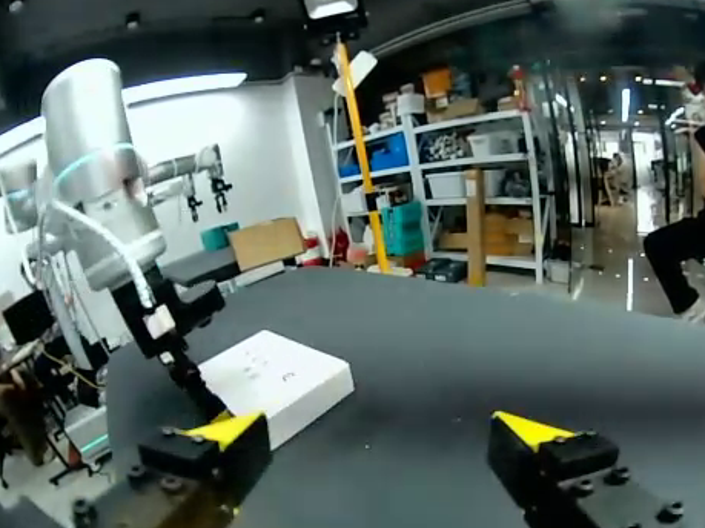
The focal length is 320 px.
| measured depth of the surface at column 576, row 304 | 0.5 metres |
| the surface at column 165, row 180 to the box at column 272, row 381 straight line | 1.3 metres |
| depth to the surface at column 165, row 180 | 1.3 metres |
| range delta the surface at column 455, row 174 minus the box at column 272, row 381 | 2.3 metres |
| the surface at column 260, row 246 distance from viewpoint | 1.6 metres |
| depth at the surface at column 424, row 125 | 2.8 metres |
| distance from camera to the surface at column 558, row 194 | 2.3 metres |
